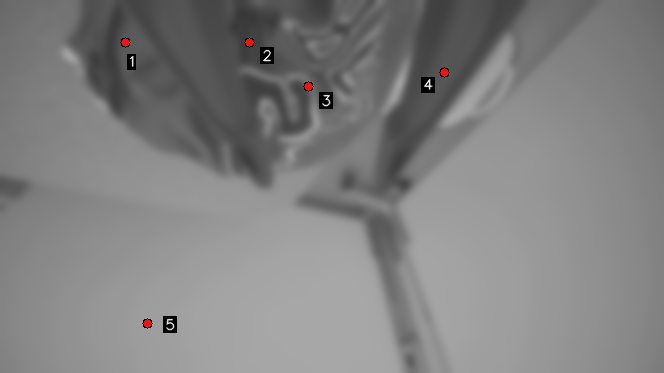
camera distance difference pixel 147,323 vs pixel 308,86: 33 cm
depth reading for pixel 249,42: 17 cm
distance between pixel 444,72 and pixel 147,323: 64 cm
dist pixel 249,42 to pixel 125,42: 8 cm
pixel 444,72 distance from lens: 6 cm
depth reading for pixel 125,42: 15 cm
